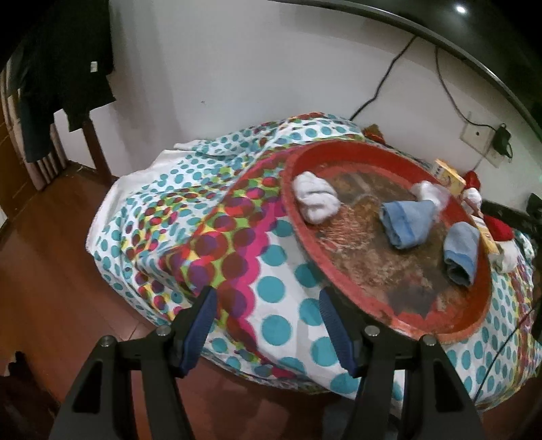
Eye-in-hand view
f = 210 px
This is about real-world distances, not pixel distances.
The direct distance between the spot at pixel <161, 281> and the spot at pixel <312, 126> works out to 38.0 centimetres.
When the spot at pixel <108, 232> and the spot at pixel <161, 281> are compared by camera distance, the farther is the spot at pixel <108, 232>.
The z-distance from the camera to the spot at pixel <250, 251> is 19.0 centimetres.
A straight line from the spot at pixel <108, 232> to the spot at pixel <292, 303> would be 38.0 centimetres long.
